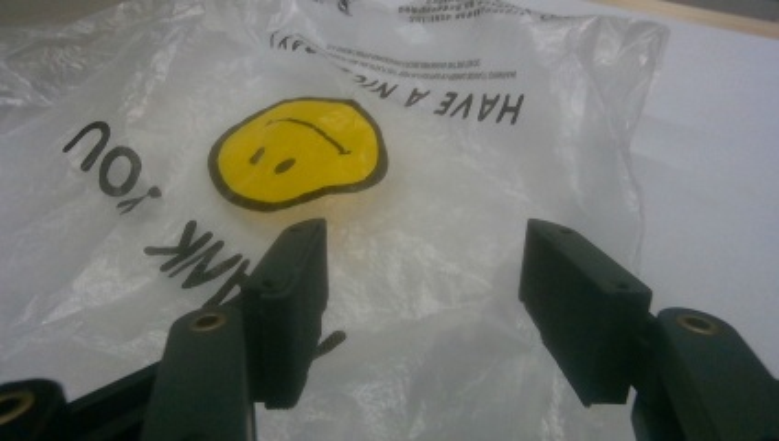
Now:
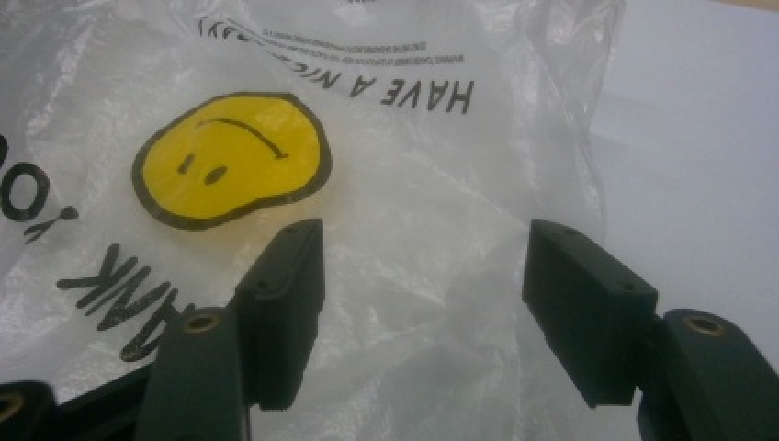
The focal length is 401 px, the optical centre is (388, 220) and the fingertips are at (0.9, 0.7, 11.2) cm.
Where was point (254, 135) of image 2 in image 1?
[319, 133]
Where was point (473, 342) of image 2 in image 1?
[514, 322]
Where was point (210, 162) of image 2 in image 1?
[279, 155]
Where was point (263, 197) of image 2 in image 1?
[329, 186]
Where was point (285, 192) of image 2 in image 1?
[348, 182]
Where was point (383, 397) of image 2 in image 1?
[427, 364]
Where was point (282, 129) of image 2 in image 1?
[344, 130]
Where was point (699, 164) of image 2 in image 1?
[737, 184]
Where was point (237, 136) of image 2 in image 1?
[304, 134]
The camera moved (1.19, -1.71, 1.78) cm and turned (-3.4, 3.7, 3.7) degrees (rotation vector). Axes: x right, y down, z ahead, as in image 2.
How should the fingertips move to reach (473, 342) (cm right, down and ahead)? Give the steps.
Match in image 1: (514, 322)
Lens distortion: small
Without the rotation = (514, 322) rotated by (3.4, -3.7, -3.7) degrees = (490, 288)
Disparity in y = 288 - 342 = -54 px
Pixels from centre = 288 - 220 = 68 px
Depth = (focal length × move down - pixels from centre × move ahead) / disparity = (401 × (-1.71) - 68 × 1.78) / (-54) = (-685.71 - 121.04) / (-54) = -806.75 / (-54) = 14.9 cm
Right of the camera = (x - centre x) × depth / focal length = (473 - 388) × 14.9 / 401 = 3.2 cm
Down from the camera = (y - centre y) × depth / focal length = (342 - 220) × 14.9 / 401 = 4.5 cm
Offset = (right, down, depth) - fingertips = (3.2, 4.5, 14.9) - (0.9, 0.7, 11.2) = (2.3, 3.8, 3.7) cm
Would closing now pinch that exact spot? no
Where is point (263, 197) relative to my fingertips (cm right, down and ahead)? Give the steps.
Match in image 1: (329, 186)
Lens distortion: small
Without the rotation = (329, 186) rotated by (3.4, -3.7, -3.7) degrees = (299, 166)
Disparity in x = 299 - 263 = 36 px
Pixels from centre = 299 - 388 = -89 px
Depth = (focal length × move right - pixels from centre × move ahead) / disparity = (401 × 1.19 - (-89) × 1.78) / 36 = (477.19 - (-158.42)) / 36 = 635.61 / 36 = 17.7 cm
Right of the camera = (x - centre x) × depth / focal length = (263 - 388) × 17.7 / 401 = -5.5 cm
Down from the camera = (y - centre y) × depth / focal length = (197 - 220) × 17.7 / 401 = -1.0 cm
Offset = (right, down, depth) - fingertips = (-5.5, -1.0, 17.7) - (0.9, 0.7, 11.2) = (-6.4, -1.7, 6.5) cm
Would closing now pinch that exact spot? no
